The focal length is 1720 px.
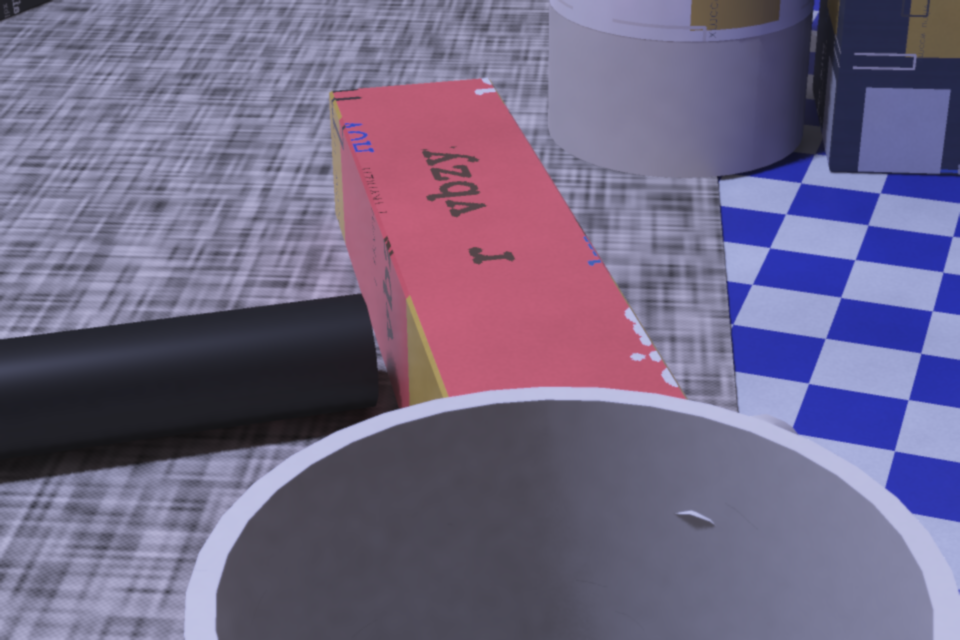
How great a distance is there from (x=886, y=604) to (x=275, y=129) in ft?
1.19

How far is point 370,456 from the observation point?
0.651ft

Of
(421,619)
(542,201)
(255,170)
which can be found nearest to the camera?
(421,619)

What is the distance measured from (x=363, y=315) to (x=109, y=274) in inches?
3.96

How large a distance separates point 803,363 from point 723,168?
0.342 feet

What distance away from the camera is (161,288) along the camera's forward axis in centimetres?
42.7

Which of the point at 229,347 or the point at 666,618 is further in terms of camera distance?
the point at 229,347

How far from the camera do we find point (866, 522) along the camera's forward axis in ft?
0.61

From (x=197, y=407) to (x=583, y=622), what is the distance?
6.03 inches

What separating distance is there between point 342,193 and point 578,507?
241mm

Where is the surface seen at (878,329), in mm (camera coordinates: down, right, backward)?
(2, 94, -408)

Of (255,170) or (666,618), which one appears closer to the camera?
(666,618)

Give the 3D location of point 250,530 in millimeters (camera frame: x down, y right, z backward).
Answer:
(22, -24, -183)

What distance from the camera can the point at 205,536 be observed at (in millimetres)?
334

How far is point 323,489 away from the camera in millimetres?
195

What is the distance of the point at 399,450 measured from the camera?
0.659 ft

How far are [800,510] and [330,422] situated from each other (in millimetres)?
188

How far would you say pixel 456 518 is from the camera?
0.21m

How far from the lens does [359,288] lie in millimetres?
426

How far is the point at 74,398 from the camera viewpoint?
0.35 metres

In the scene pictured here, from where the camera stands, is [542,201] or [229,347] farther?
[542,201]

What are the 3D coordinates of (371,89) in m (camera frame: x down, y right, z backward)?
(-0.060, -0.028, -0.446)

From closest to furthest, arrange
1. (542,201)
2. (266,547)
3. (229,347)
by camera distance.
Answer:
(266,547)
(229,347)
(542,201)
